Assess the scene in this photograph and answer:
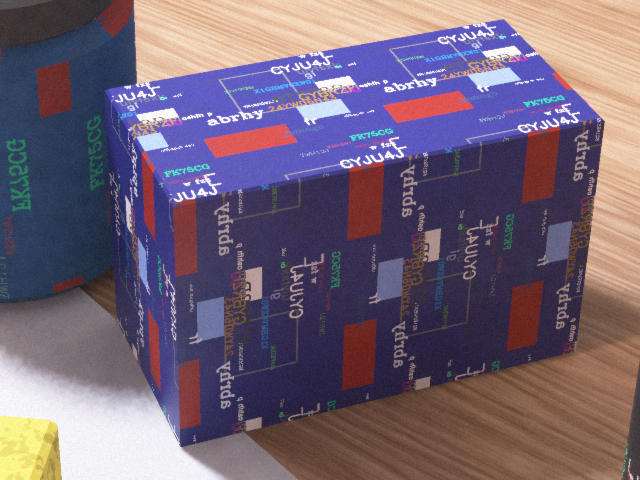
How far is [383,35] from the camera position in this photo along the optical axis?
2.325 ft

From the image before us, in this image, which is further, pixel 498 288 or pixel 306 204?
pixel 498 288

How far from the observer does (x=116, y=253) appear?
1.769 ft

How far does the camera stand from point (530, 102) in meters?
0.510

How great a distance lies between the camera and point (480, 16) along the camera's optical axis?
723mm

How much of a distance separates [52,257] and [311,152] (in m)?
0.105

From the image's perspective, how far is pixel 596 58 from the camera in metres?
0.698

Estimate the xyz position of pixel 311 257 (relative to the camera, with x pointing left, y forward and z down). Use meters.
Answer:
(0.002, 0.491, 0.005)

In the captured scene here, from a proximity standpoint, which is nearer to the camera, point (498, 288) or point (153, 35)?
point (498, 288)

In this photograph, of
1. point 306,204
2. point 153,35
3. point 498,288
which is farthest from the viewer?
point 153,35

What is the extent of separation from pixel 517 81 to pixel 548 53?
0.185m

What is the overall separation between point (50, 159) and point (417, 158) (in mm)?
113

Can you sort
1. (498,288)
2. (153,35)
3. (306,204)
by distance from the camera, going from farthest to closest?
(153,35) → (498,288) → (306,204)

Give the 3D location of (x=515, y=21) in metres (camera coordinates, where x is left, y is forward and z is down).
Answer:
(-0.076, 0.720, -0.085)

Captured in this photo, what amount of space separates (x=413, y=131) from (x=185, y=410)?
9.8 cm

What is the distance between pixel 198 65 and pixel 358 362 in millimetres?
203

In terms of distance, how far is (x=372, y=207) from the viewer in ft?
1.607

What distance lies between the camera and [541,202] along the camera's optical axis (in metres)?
0.512

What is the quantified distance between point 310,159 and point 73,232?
10.0 centimetres

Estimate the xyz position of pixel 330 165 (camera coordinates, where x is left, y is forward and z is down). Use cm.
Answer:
(-0.3, 48.1, -1.9)

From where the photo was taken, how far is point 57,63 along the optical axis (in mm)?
518

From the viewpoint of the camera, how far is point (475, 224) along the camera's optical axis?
1.664 feet
